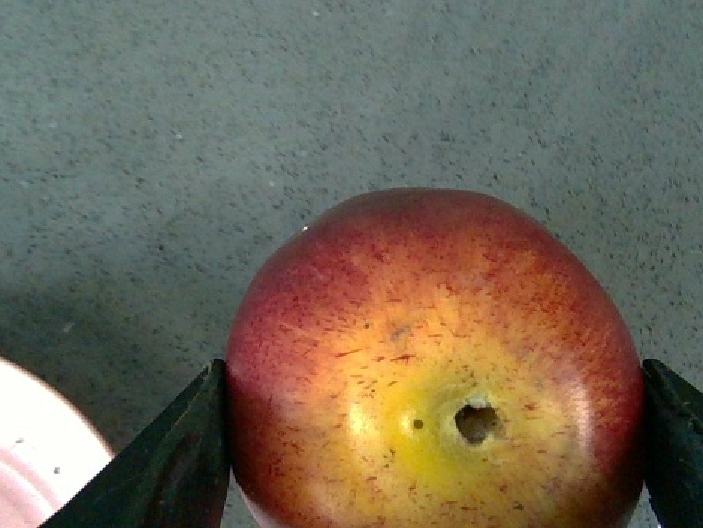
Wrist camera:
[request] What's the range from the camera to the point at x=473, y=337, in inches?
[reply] The point at x=473, y=337 sits about 3.3 inches away.
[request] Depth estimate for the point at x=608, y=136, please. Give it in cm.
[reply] I'd estimate 30.0 centimeters.
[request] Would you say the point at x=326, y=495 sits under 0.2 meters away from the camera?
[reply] Yes.
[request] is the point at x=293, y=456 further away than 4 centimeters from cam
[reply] Yes.
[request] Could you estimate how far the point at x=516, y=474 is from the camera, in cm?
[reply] Close to 8.2 centimeters.
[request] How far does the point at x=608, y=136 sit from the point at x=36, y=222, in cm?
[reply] Estimated: 27.2 centimeters.
